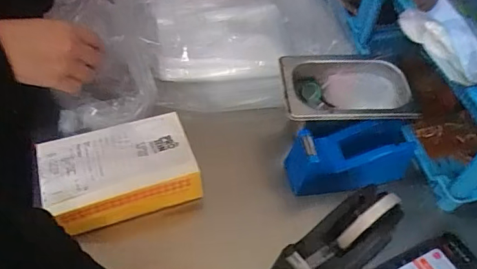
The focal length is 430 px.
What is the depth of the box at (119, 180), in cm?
52.2
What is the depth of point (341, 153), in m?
0.538
